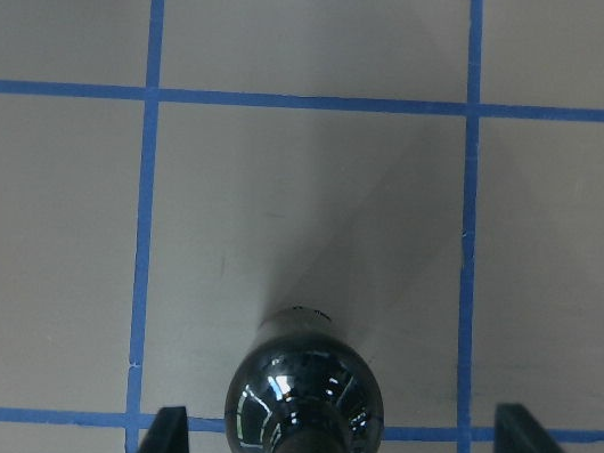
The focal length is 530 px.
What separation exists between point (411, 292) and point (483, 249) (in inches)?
2.48

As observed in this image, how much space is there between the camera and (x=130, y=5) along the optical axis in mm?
394

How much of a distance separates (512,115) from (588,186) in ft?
0.258

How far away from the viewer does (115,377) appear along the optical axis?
0.383m

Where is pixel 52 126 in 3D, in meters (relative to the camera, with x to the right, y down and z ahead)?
(-0.184, -0.074, 0.389)

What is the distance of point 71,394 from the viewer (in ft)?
1.254

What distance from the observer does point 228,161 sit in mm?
392

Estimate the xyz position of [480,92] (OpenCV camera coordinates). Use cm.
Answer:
(13.5, -10.1, 39.9)

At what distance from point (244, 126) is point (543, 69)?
0.231 metres

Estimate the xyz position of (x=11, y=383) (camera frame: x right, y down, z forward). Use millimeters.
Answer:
(-211, 114, 381)

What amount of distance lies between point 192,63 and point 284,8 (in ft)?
0.265

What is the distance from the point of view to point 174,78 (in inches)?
15.46

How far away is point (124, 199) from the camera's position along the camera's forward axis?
15.29 inches

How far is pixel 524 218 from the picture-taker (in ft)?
1.301

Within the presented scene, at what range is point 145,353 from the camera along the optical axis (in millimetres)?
385

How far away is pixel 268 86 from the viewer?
1.295ft

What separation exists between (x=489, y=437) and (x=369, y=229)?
0.580 ft

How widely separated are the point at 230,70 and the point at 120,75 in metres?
0.082
